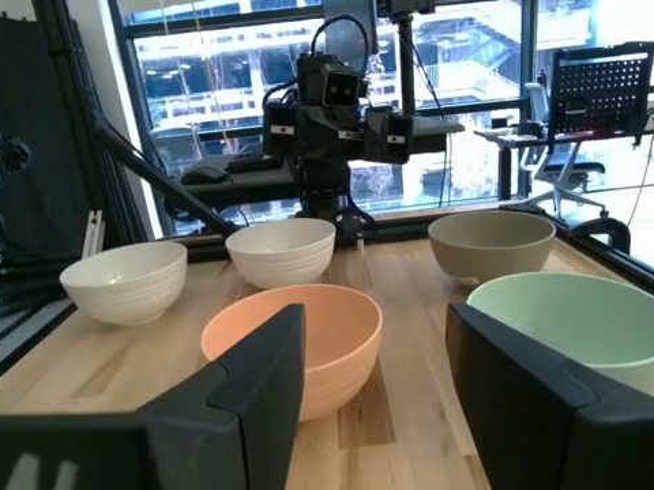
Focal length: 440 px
### Now determine: the surface at (649,383) or the surface at (651,166), which is farther from the camera? Format: JSON
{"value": "surface at (651,166)"}

### By how much does the camera's distance to the surface at (30,135) exceed its distance to the surface at (318,131) (mm)? Format: JSON
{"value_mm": 2052}

### Distance of the surface at (492,128) from the lens (mm)? Format: JSON
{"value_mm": 2789}

### Which of the surface at (564,358) and the surface at (113,361) is at the greater distance from the camera? Format: JSON
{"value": "surface at (113,361)"}

### Estimate the true distance between the surface at (564,358) and the surface at (318,131). In mm, please. Format: JSON
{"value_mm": 470}

